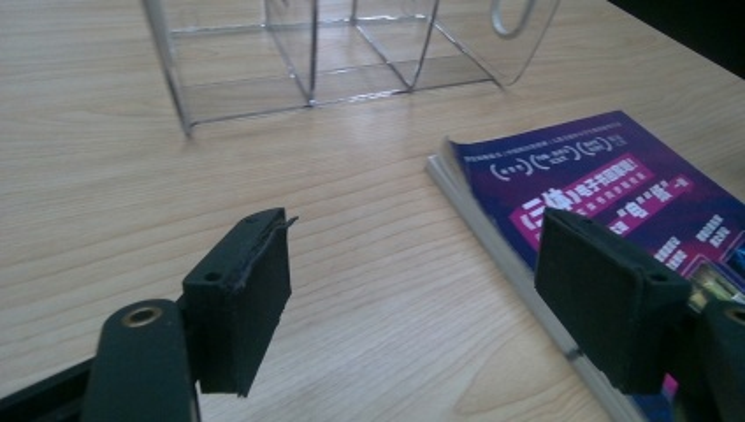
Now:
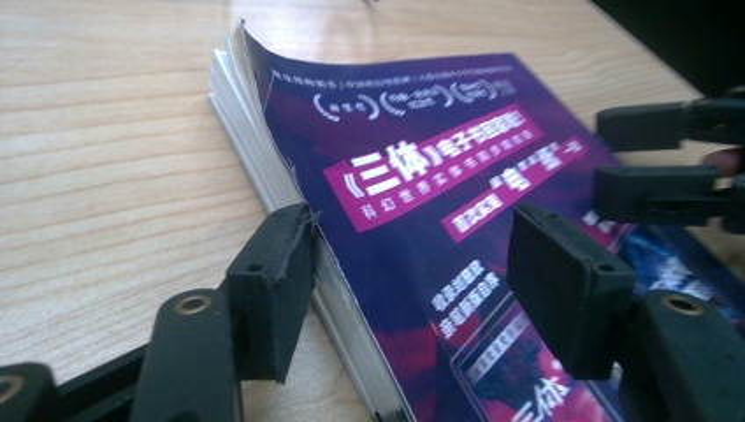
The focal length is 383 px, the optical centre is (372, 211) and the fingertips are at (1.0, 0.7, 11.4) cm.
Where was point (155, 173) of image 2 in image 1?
[419, 224]
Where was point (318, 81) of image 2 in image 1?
[490, 154]
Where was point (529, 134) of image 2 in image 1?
[642, 175]
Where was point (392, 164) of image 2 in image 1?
[548, 204]
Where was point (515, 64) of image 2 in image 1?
[622, 120]
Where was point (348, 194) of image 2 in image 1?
[526, 228]
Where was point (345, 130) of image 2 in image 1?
[514, 186]
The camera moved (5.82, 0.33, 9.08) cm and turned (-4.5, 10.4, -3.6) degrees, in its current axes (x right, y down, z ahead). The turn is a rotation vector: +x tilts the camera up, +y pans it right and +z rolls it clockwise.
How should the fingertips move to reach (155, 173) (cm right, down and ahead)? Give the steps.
Same point in image 1: (419, 224)
Lens distortion: small
With the camera's turn undone = (419, 224) rotated by (4.5, -10.4, 3.6) degrees = (349, 195)
Disparity in x = 349 - 155 = 194 px
Pixels from centre = 349 - 372 = -23 px
Depth = (focal length · move right - pixels from centre · move ahead) / disparity = (383 · 5.82 - (-23) · 9.08) / 194 = (2229.06 - (-208.84)) / 194 = 2437.9 / 194 = 12.6 cm
Right of the camera = (x - centre x) · depth / focal length = (155 - 372) · 12.6 / 383 = -7.1 cm
Down from the camera = (y - centre y) · depth / focal length = (173 - 211) · 12.6 / 383 = -1.3 cm
Offset = (right, down, depth) - fingertips = (-7.1, -1.3, 12.6) - (1.0, 0.7, 11.4) = (-8.1, -2.0, 1.2) cm
Between the fingers? no
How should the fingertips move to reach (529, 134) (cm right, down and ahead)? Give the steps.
Same point in image 1: (642, 175)
Lens distortion: small
With the camera's turn undone = (642, 175) rotated by (4.5, -10.4, 3.6) degrees = (553, 163)
Disparity in y = 163 - 134 = 29 px
Pixels from centre = 163 - 211 = -48 px
Depth = (focal length · move down - pixels from centre · move ahead) / disparity = (383 · 0.33 - (-48) · 9.08) / 29 = (126.39 - (-435.84)) / 29 = 562.23 / 29 = 19.4 cm
Right of the camera = (x - centre x) · depth / focal length = (529 - 372) · 19.4 / 383 = 8.0 cm
Down from the camera = (y - centre y) · depth / focal length = (134 - 211) · 19.4 / 383 = -3.9 cm
Offset = (right, down, depth) - fingertips = (8.0, -3.9, 19.4) - (1.0, 0.7, 11.4) = (7.0, -4.6, 8.0) cm
Between the fingers? no
